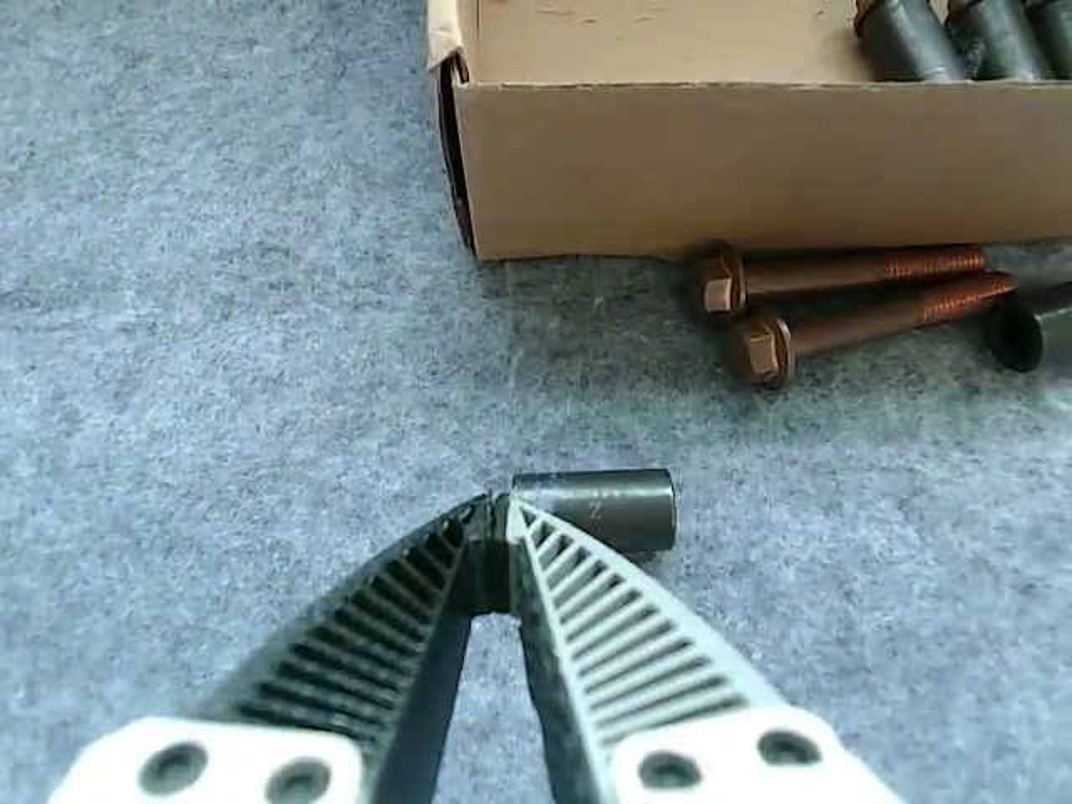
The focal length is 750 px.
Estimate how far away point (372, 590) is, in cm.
10.2
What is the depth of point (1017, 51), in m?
0.196
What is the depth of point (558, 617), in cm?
9.7
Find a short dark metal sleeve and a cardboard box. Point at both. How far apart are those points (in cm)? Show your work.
Short dark metal sleeve: at (1029, 325), depth ≈ 17.3 cm
Cardboard box: at (612, 126), depth ≈ 14.6 cm
Gap in the image plane ≈ 10.5 cm
Depth gap = 17.3 - 14.6 = 2.7 cm
Straight-line distance = sqrt(gap in the image plane^2 + depth gap^2) = sqrt(10.5^2 + 2.7^2) = 10.8 cm
